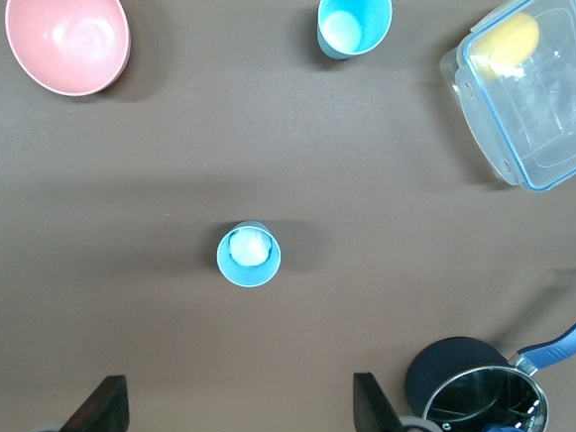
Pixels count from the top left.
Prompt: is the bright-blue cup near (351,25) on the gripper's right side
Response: Yes.

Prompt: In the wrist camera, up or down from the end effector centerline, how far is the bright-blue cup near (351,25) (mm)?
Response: 282 millimeters up.

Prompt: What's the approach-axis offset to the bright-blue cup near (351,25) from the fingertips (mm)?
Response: Roughly 330 millimeters.

